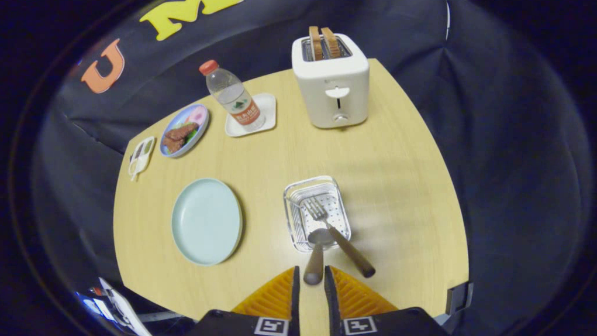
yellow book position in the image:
No yellow book visible
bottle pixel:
(235,99)
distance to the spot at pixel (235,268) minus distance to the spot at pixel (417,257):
68 mm
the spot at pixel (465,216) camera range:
431 mm
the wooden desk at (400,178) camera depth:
310 mm
